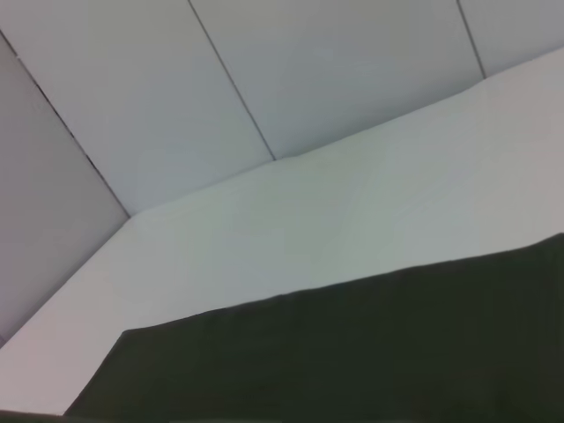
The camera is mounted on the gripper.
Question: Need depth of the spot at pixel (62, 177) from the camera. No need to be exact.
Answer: 109cm.

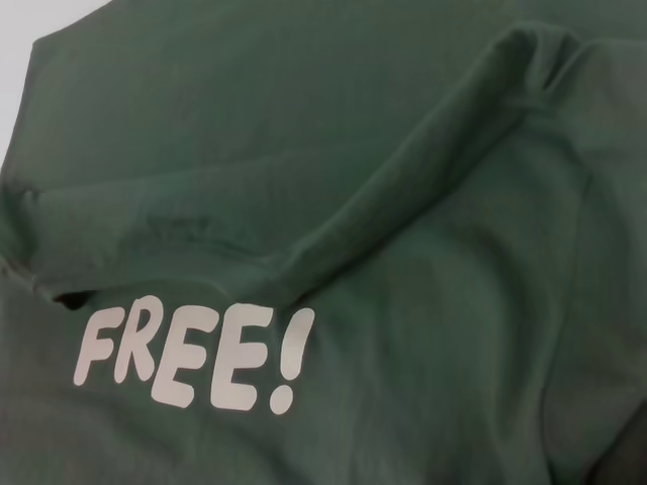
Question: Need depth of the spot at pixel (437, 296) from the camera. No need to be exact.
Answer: 26cm.

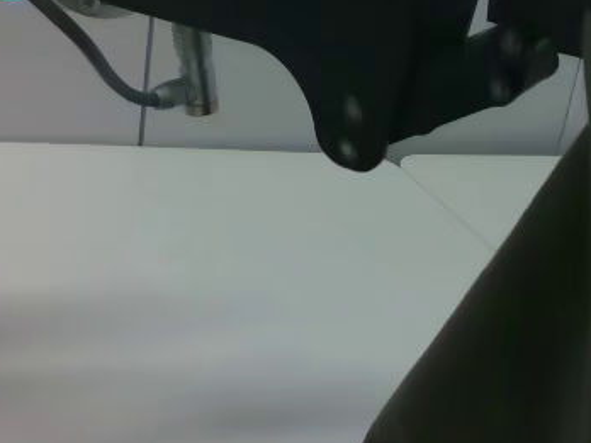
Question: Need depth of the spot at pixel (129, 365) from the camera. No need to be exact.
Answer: 51cm.

